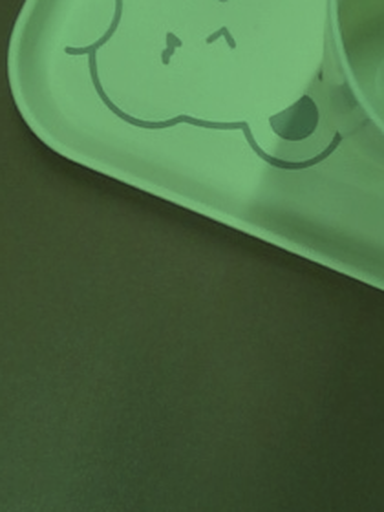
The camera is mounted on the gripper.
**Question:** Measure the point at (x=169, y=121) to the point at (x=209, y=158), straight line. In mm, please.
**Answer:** 17 millimetres

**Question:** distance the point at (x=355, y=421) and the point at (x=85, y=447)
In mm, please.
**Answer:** 81 millimetres

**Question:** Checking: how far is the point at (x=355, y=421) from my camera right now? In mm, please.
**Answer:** 219 millimetres

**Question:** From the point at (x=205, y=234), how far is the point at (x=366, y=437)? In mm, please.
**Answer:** 77 millimetres

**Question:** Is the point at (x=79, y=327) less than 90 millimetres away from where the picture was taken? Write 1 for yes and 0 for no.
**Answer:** 0

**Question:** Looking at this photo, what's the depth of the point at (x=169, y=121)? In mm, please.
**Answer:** 214 millimetres

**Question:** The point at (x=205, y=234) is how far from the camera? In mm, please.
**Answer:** 219 millimetres

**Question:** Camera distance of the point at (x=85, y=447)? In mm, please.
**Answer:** 224 millimetres

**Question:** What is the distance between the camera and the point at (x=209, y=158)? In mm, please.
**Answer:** 214 millimetres

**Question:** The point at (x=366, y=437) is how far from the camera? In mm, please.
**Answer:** 219 millimetres

